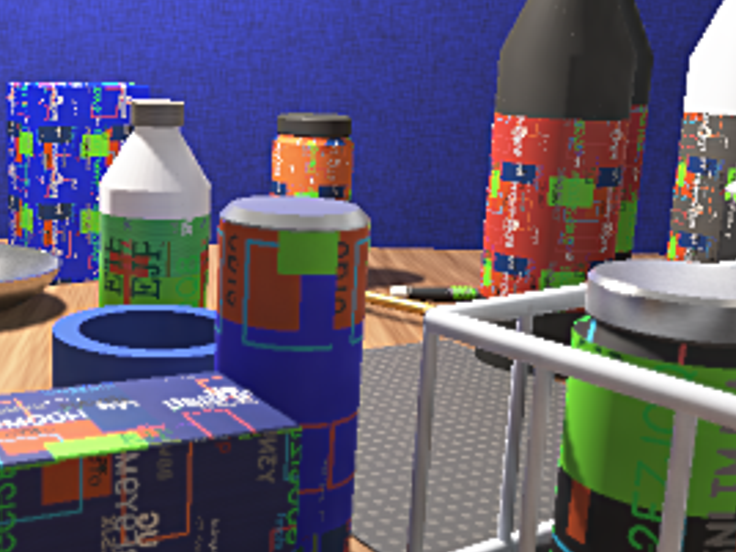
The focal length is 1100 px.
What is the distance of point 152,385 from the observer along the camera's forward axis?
0.36m

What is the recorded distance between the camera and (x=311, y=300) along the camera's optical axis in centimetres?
37.0

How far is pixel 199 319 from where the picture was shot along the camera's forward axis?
56.9 cm

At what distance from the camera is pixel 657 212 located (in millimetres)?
1164

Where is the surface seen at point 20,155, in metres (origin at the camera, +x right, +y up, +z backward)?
(-0.271, 0.095, -0.829)

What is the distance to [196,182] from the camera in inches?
23.81

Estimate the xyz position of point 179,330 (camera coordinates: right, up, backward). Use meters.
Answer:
(-0.099, -0.029, -0.574)

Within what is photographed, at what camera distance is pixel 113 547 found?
310 millimetres

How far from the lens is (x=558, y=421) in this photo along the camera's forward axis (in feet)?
1.95

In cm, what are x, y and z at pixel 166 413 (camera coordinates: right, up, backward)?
(-6.3, -4.3, -33.7)

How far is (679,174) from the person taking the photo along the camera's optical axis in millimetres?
821

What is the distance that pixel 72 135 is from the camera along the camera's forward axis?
31.99 inches
